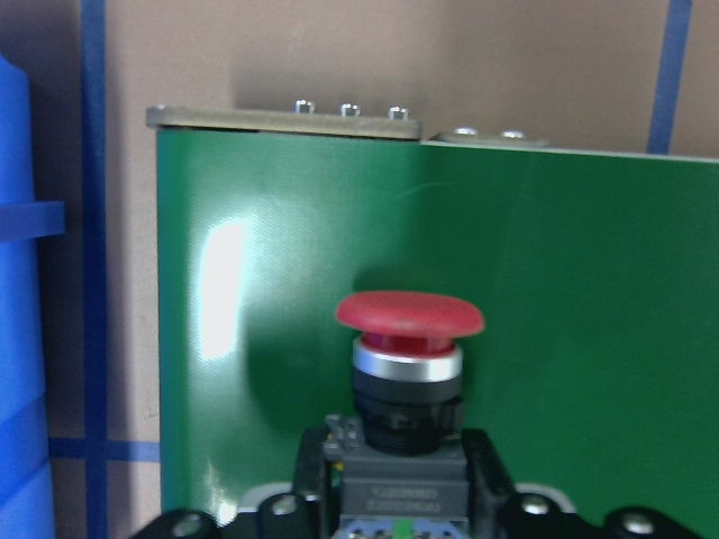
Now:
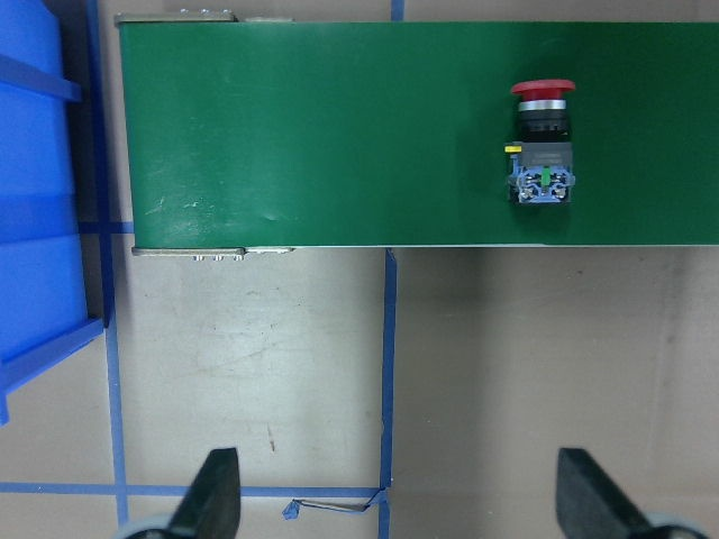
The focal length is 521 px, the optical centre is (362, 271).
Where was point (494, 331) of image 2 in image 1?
out of view
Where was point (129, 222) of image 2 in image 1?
[143, 445]
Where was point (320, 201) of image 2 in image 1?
hidden
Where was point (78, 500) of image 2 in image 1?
out of view
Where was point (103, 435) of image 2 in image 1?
out of view
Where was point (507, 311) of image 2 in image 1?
out of view
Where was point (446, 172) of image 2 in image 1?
out of view
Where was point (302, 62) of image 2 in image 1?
[552, 228]
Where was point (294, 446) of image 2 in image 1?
out of view
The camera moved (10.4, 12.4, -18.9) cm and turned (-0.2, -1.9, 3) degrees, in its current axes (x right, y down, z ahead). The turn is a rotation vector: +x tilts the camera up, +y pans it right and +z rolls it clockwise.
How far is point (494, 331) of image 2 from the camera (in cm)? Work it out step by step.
In image 1: out of view, so can't triangulate
Depth ≈ 45.1 cm
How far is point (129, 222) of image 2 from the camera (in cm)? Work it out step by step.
In image 1: (143, 445)
Lens distortion: small
Without the rotation = (143, 445) rotated by (0.2, 1.9, -3) degrees = (172, 451)
Shift in y = 451 - 222 = 229 px
Pixels from centre = 451 - 271 = 180 px
Depth = (focal length · move down - pixels from centre · move ahead) / shift = (521 · 12.4 - 180 · (-18.9)) / 229 = (6460.4 - (-3402)) / 229 = 9862.4 / 229 = 43.1 cm
